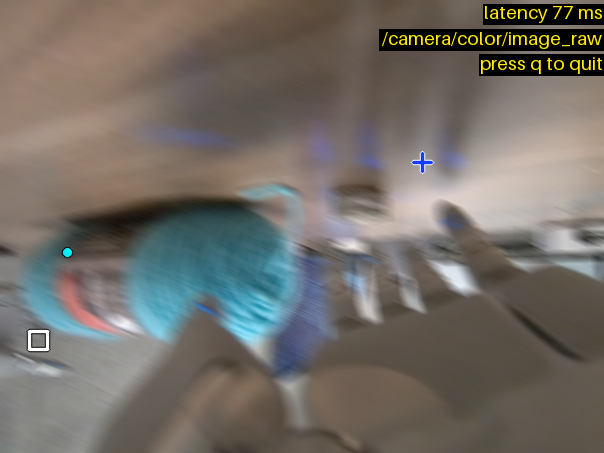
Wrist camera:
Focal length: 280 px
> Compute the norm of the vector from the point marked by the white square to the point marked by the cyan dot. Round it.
95cm
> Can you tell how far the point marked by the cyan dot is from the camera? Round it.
25cm
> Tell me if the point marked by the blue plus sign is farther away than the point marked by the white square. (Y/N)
N
